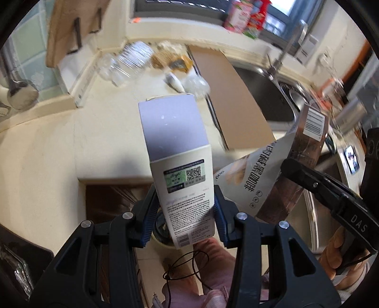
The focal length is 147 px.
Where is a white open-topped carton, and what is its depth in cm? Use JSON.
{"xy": [180, 161], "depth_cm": 7.2}
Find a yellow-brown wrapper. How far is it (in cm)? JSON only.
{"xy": [175, 60], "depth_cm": 39.1}
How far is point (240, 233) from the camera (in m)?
0.063
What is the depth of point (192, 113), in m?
0.074
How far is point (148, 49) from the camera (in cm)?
38.7
